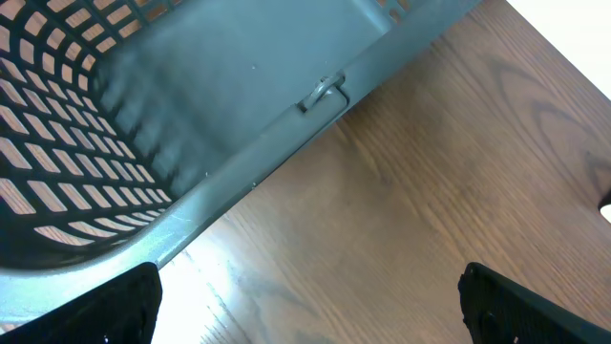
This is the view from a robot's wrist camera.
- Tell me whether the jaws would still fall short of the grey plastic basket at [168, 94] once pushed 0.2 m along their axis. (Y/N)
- Y
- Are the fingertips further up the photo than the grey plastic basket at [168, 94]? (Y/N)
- N.
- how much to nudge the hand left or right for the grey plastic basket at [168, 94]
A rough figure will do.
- About 18 cm left, I think.
